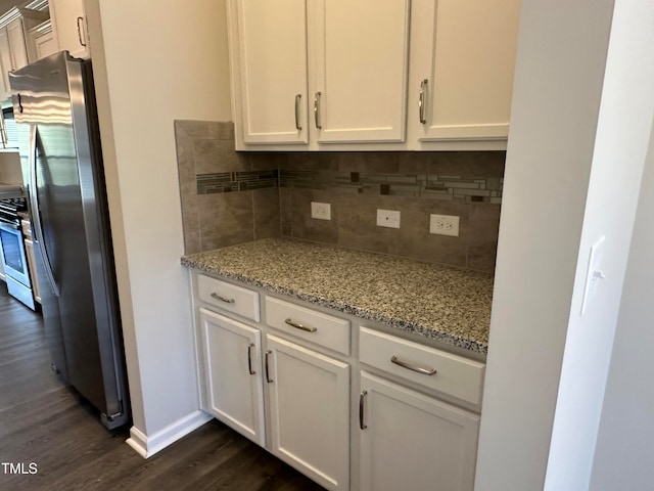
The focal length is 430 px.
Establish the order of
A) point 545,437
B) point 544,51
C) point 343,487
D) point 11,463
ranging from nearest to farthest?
point 544,51, point 545,437, point 343,487, point 11,463

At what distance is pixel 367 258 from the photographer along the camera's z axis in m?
1.96

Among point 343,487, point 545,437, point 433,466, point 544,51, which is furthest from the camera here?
point 343,487

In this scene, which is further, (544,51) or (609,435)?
(609,435)

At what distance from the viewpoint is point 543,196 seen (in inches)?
29.2

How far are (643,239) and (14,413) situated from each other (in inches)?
115

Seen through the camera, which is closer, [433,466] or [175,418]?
[433,466]

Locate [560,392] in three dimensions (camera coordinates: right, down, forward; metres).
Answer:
(0.45, 0.28, 0.82)

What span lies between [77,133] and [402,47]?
1345 mm

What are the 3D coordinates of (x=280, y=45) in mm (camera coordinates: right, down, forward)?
(-196, -843, 1795)

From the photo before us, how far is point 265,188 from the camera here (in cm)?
231

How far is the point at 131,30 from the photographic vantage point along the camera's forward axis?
1677 millimetres

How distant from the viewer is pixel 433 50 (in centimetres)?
140

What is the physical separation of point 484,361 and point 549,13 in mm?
817

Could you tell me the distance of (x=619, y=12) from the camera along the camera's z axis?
67cm

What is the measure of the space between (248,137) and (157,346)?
3.48 ft

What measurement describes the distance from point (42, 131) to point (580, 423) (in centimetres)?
238

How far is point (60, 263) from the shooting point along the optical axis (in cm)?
209

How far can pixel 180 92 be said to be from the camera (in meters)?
1.87

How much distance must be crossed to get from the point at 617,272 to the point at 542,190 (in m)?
0.61

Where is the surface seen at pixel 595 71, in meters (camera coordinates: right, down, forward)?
(0.42, -0.27, 0.66)

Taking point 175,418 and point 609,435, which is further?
point 175,418

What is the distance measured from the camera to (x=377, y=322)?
1340 millimetres
